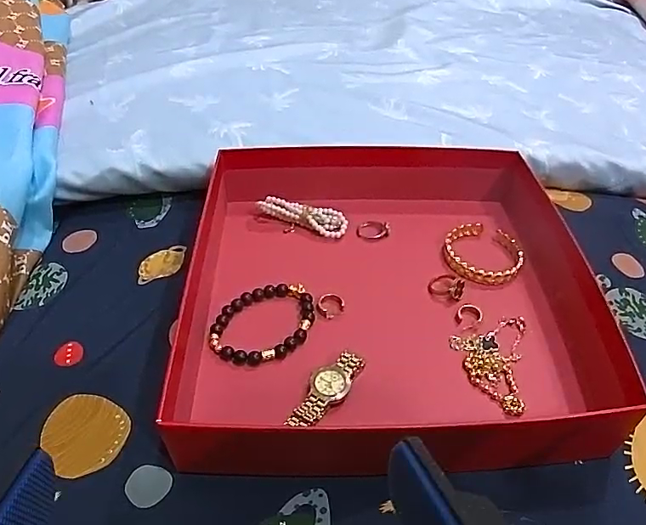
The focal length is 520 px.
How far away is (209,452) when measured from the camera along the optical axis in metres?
0.22

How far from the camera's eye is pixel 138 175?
0.40m

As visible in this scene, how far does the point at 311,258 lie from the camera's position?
362 millimetres

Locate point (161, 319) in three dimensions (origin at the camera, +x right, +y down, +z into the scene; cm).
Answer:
(-10.2, 3.6, 31.9)

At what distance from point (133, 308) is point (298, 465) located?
16.3 centimetres

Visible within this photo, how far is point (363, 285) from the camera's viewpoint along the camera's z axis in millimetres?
344

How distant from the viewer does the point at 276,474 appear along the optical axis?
23.7 cm

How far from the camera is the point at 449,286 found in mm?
346

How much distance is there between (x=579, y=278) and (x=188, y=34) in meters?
0.58

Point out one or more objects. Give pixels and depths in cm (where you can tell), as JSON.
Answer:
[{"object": "gold watch", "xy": [325, 388], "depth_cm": 27.2}, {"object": "pearl clip", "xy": [303, 216], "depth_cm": 38.2}, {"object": "red tray", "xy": [345, 449], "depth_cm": 22.1}, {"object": "gold cuff bangle", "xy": [482, 255]}, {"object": "dark bead bracelet", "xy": [261, 324]}, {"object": "light blue pillow", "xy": [388, 59], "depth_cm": 57.3}]

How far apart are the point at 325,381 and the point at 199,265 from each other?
9.9cm

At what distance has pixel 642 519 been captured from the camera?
0.22 meters

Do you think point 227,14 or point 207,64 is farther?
point 227,14

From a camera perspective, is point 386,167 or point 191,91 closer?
point 386,167

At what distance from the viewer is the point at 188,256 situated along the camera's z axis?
1.201ft

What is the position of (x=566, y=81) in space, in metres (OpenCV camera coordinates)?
(0.315, -0.227, 0.582)

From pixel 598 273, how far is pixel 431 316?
6.04 inches

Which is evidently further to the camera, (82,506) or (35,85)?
(35,85)
